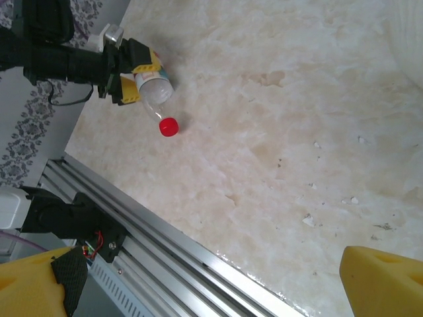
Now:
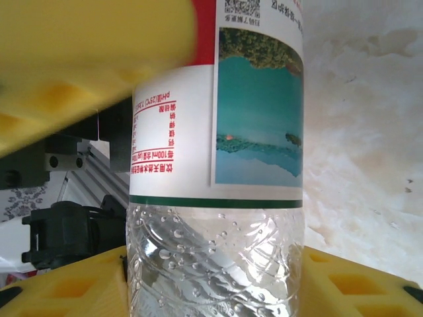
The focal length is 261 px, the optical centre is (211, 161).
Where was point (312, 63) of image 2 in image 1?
[230, 89]
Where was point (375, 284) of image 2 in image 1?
on the gripper
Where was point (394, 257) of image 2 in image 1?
[271, 207]
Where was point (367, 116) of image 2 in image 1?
[259, 122]
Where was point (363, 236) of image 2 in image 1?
[256, 197]
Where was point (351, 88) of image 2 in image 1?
[251, 105]
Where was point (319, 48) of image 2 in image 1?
[235, 80]
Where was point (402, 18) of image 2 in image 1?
[278, 64]
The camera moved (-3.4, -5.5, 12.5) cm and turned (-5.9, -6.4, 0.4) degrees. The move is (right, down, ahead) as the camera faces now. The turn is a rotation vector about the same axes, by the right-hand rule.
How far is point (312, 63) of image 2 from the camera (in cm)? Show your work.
Match in image 1: (230, 89)
Lens distortion: small
Corrected for the turn = (230, 89) rotated by (5.9, 6.4, -0.4) degrees = (260, 58)
Parallax in x = 260 − 312 = -52 px
Pixels from centre = 260 − 211 = 49 px
Depth = (focal length × move right − pixels from centre × move ahead) / parallax = (261 × (-3.4) − 49 × 12.5) / (-52) = (-887.4 − 612.5) / (-52) = -1499.9 / (-52) = 28.8 cm
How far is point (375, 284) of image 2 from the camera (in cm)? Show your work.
Match in image 1: it moves with the camera, so can't triangulate
Depth ≈ 6.8 cm
